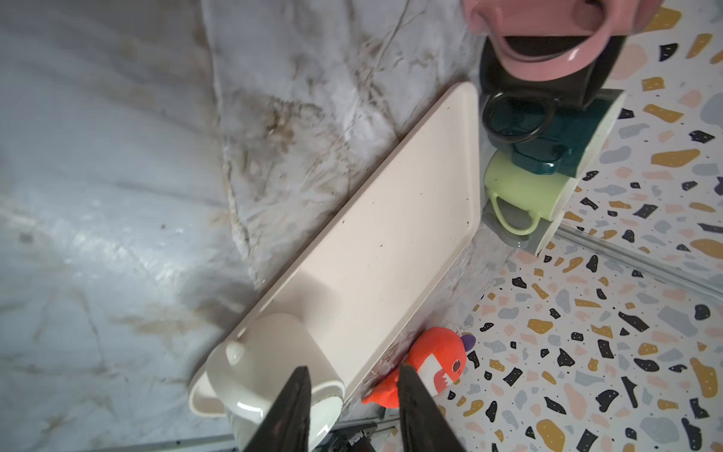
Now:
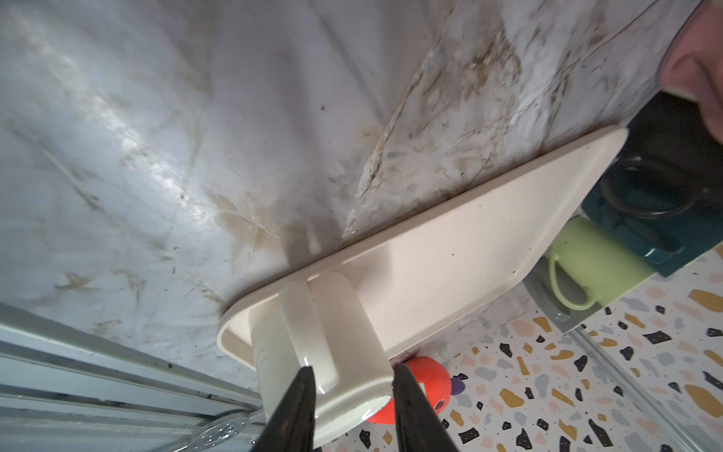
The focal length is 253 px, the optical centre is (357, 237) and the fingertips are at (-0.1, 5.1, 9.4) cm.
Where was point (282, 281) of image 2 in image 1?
[220, 345]
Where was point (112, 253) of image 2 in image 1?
[68, 391]
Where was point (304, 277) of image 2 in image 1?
[234, 335]
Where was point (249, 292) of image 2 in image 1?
[202, 363]
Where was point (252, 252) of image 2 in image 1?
[183, 337]
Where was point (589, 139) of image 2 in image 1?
[439, 103]
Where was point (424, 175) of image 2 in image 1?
[295, 213]
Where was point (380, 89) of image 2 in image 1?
[201, 190]
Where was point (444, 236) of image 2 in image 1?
[356, 239]
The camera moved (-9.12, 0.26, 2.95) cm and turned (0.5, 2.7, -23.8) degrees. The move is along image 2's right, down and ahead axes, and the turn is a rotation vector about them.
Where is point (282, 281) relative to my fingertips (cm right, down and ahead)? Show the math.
Match in image 1: (220, 345)
Lens distortion: small
With the camera's turn undone = (220, 345) rotated by (-0.5, -2.7, 23.8) degrees = (170, 282)
Shift in x = 170 - 282 = -112 px
Pixels from centre = 170 - 357 = -187 px
Depth = (focal length · move right - pixels from centre · move ahead) / shift = (253 · (-9.12) - (-187) · 2.95) / (-112) = (-2307.36 - (-551.65)) / (-112) = -1755.71 / (-112) = 15.7 cm
Right of the camera ≈ -4.6 cm
Down from the camera ≈ 2.5 cm
From the fingertips = (right, down, depth) - fingertips = (-4.6, 2.5, 15.7) - (-0.1, 5.1, 9.4) = (-4.5, -2.6, 6.3) cm
Would closing now pinch that exact spot? no
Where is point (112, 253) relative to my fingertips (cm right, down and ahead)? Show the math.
Match in image 1: (68, 391)
Lens distortion: small
With the camera's turn undone = (68, 391) rotated by (-0.5, -2.7, 23.8) degrees = (-4, 263)
Shift in x = -4 - 112 = -116 px
Pixels from centre = -4 - 357 = -361 px
Depth = (focal length · move right - pixels from centre · move ahead) / shift = (253 · (-9.12) - (-361) · 2.95) / (-116) = (-2307.36 - (-1064.95)) / (-116) = -1242.41 / (-116) = 10.7 cm
Right of the camera = (x - centre x) · depth / focal length = (112 - 357) · 10.7 / 253 = -10.4 cm
Down from the camera = (y - centre y) · depth / focal length = (253 - 237) · 10.7 / 253 = 0.7 cm
From the fingertips = (right, down, depth) - fingertips = (-10.4, 0.7, 10.7) - (-0.1, 5.1, 9.4) = (-10.3, -4.4, 1.3) cm
Would closing now pinch that exact spot? no
